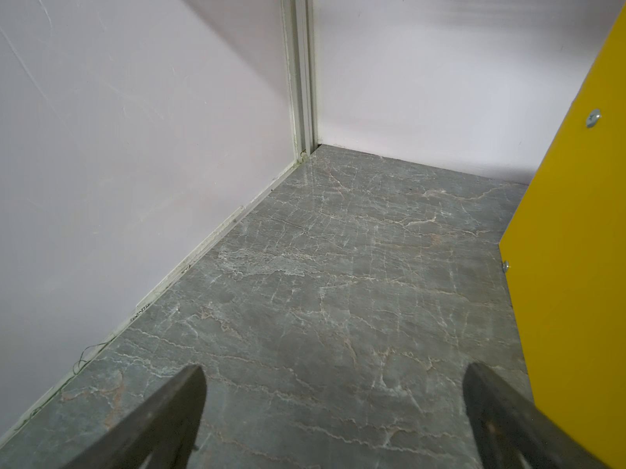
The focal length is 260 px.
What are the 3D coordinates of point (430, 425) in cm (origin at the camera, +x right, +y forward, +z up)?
(7.7, 16.9, -11.6)

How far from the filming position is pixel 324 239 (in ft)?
0.987

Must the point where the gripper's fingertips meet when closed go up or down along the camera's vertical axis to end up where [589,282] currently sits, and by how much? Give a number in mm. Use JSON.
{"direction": "up", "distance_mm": 24}

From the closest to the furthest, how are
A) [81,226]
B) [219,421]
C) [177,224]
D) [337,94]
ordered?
1. [219,421]
2. [81,226]
3. [177,224]
4. [337,94]

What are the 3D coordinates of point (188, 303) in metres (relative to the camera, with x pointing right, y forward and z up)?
(-0.115, 0.255, -0.060)

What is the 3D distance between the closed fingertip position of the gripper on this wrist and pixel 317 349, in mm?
122

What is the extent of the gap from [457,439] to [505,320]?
10.2 cm

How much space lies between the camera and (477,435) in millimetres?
84

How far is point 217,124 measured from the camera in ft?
1.060

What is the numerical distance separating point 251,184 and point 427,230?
247 millimetres

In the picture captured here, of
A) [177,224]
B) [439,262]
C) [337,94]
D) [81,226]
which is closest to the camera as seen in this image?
[81,226]

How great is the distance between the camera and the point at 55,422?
193 mm

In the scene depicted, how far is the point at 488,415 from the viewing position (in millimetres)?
79

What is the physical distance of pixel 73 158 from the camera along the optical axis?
21.5cm

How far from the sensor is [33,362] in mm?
208

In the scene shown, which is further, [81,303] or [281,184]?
[281,184]

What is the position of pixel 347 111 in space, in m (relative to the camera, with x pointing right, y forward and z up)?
(0.060, 0.445, 0.196)

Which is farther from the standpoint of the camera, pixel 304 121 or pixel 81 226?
pixel 304 121

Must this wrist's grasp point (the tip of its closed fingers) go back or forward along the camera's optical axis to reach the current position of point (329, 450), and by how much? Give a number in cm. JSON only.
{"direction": "forward", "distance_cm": 7.2}

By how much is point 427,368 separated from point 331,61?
0.416 m

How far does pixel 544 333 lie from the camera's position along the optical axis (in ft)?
0.566

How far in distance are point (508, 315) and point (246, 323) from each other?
22.5 centimetres

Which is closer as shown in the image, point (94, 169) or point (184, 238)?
point (94, 169)

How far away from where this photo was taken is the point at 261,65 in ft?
1.181

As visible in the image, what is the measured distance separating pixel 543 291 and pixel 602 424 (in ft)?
0.278

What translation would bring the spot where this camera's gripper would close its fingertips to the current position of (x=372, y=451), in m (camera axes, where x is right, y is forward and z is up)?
(0.032, 0.069, -0.076)

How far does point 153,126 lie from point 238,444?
0.261 m
